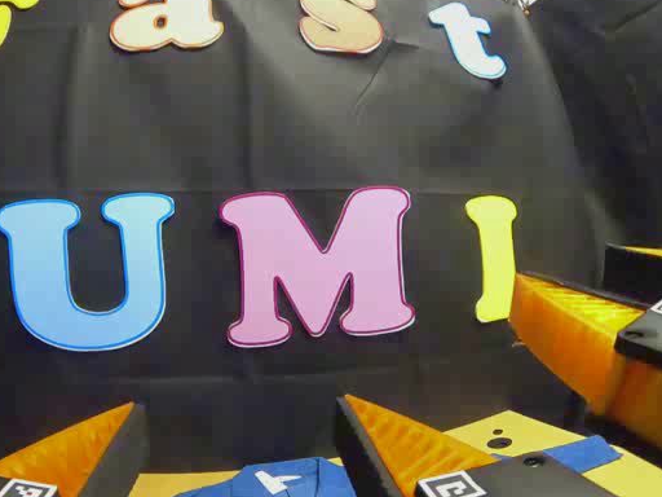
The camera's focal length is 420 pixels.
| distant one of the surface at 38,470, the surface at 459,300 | The surface at 459,300. |
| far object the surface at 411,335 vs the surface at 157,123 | The surface at 411,335. |
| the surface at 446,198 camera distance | 837 mm. |
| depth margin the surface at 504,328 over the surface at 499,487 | 807 mm. |
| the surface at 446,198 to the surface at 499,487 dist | 811 mm. |
